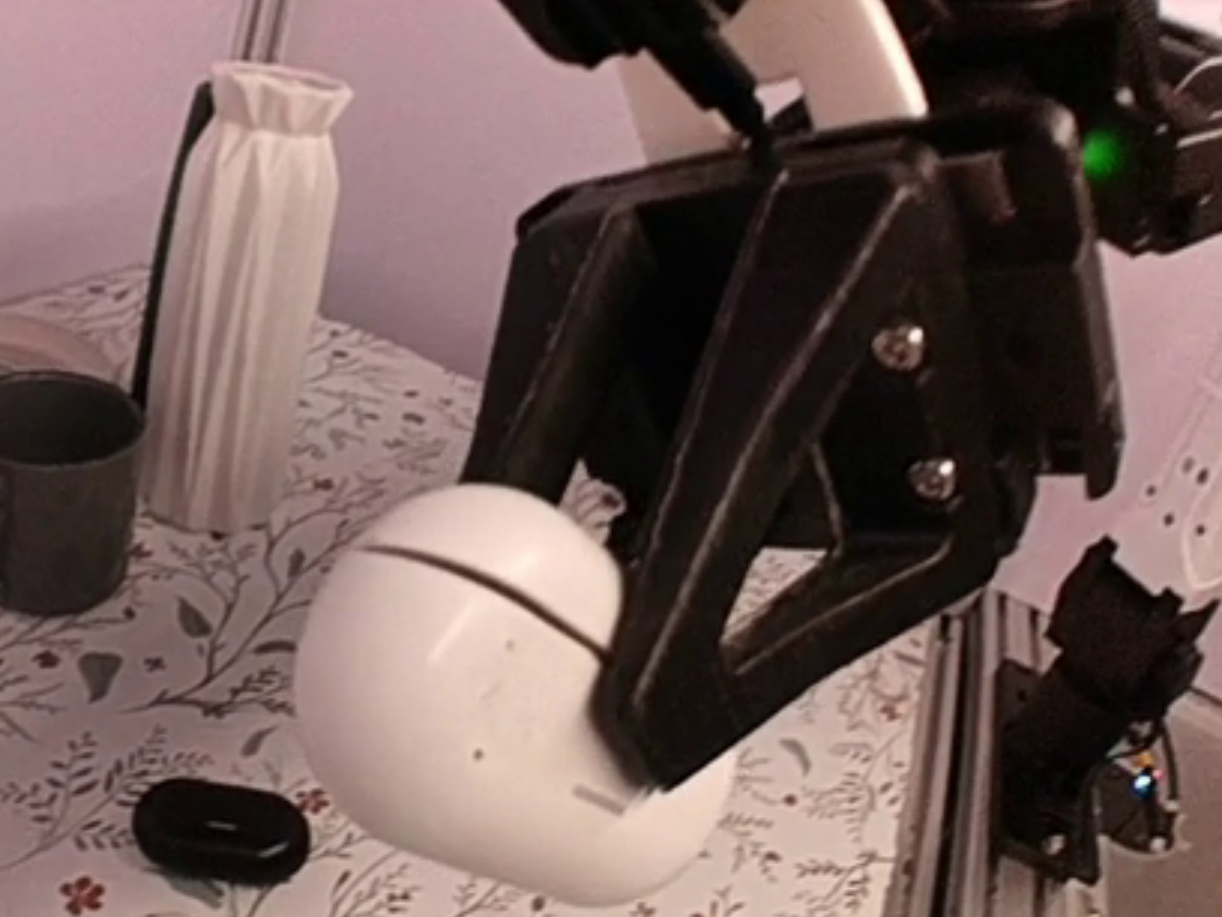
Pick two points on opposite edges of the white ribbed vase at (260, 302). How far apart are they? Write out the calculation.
Physical size ≈ 7.8 cm
Edge pixels: (164, 284), (317, 314)
Size in the image = sqrt((317 - 164)^2 + (314 - 284)^2) = 156 px
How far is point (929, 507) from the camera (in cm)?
13.5
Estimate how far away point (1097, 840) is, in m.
0.493
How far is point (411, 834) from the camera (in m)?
0.101
